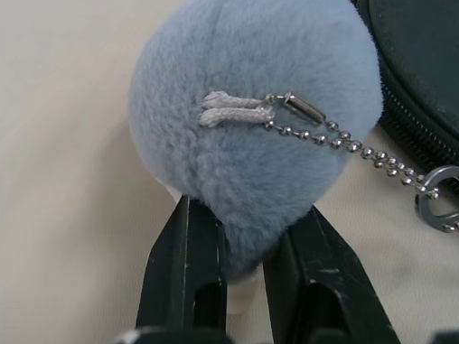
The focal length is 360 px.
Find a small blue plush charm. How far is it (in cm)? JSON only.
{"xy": [276, 34], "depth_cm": 7.1}
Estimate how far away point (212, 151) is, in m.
0.070
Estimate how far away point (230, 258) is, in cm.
6.9
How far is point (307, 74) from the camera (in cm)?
7.0
